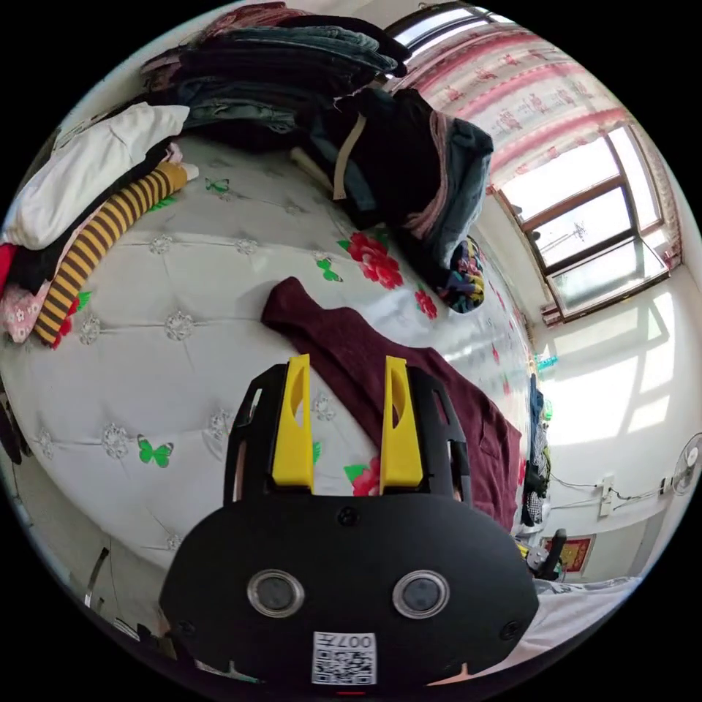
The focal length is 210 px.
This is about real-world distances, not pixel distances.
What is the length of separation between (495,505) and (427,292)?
2.360 ft

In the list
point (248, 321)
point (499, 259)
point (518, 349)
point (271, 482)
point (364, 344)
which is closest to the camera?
point (271, 482)

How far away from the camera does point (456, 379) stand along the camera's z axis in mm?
452

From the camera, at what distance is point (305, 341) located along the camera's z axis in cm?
27.3

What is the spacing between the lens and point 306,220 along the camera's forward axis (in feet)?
1.13

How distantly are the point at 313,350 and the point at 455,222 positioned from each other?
40.5 centimetres

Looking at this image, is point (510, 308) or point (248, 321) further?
point (510, 308)

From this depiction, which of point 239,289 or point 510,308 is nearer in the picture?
point 239,289

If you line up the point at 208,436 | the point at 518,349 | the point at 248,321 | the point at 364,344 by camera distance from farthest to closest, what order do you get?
the point at 518,349
the point at 364,344
the point at 248,321
the point at 208,436

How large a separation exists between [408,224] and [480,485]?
2.308 feet

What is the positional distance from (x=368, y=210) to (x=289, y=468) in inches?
19.75

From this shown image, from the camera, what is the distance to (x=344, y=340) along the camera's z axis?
11.84 inches

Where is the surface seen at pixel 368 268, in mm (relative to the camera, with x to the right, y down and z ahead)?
(34, -186, 408)

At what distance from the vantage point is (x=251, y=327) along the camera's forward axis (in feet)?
0.78

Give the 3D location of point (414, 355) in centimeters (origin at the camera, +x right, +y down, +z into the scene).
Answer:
(12.2, -0.4, 39.7)

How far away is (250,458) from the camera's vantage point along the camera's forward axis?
0.07m

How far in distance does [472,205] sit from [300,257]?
0.36 metres

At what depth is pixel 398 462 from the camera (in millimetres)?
66

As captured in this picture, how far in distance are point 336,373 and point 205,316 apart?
0.611 feet

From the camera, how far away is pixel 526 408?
3.318 feet

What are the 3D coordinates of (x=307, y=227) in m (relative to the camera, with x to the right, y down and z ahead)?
(-0.086, -0.244, 0.341)

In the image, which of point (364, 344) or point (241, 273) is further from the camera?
point (364, 344)

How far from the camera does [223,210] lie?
0.25m
